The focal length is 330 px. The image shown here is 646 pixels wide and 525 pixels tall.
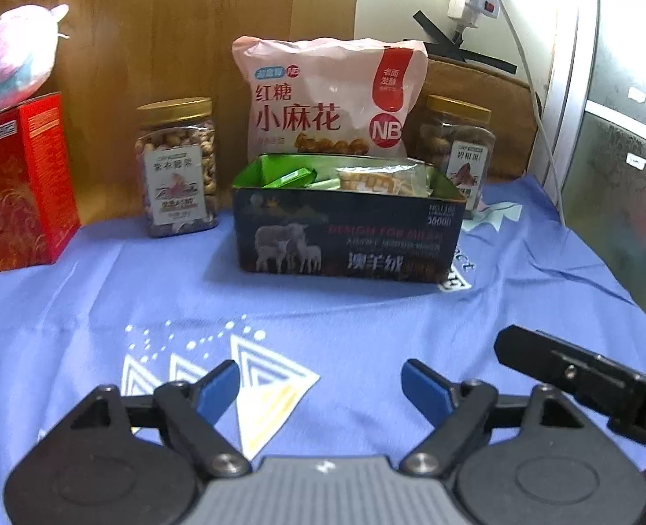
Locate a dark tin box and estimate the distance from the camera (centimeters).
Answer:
(348, 237), 28.3 centimeters

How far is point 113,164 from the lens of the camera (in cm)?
37.5

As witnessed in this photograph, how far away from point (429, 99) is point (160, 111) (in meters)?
0.336

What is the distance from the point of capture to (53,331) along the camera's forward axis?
20.6cm

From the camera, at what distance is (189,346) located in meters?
0.218

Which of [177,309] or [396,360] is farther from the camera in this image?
[177,309]

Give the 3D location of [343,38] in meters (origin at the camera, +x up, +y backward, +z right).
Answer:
(0.308, -0.373, 0.027)

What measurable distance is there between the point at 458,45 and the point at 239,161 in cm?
38.3

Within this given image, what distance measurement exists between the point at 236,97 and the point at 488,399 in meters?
0.428

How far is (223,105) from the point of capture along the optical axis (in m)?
0.384

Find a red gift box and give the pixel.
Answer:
(13, 184)

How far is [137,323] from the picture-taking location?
0.749ft

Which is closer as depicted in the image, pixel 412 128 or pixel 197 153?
pixel 197 153

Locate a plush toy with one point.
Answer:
(9, 74)

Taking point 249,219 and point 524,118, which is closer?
point 249,219

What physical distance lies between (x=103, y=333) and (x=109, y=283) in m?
0.072

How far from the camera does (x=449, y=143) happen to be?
38.7 centimetres

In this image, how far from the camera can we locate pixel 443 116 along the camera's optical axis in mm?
381

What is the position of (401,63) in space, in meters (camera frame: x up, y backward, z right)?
(0.255, -0.354, 0.098)

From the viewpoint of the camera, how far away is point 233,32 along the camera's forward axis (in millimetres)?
331

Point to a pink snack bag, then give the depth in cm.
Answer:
[330,96], 34.6 cm
